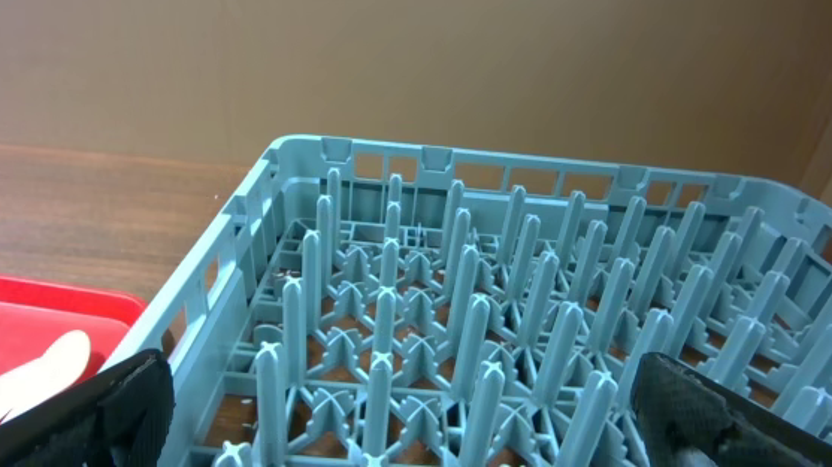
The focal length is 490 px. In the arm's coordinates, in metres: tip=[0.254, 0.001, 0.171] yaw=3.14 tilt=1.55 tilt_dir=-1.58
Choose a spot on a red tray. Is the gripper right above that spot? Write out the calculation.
Red tray: at (0, 317)
Spot straight below the gripper: below the image
Error right in the image ≈ -0.272 m
Error up in the image ≈ 0.200 m
Image right, in the arm's axes = (cos(yaw), sin(yaw)) = (cos(3.14), sin(3.14)) = (-1.000, 0.002)
Image up, in the arm's axes = (-sin(yaw), cos(yaw)) = (-0.002, -1.000)
Move = error right * image right + error up * image up = -0.272 * (-1.000, 0.002) + 0.200 * (-0.002, -1.000) = (0.272, -0.201) m
New position = tip + move = (0.254, 0.001) + (0.272, -0.201) = (0.526, -0.200) m
Length of the move = sqrt(0.272^2 + (-0.201)^2) = 0.338 m
Lined up (within 0.02 m)? 0.338 >= 0.02, so no
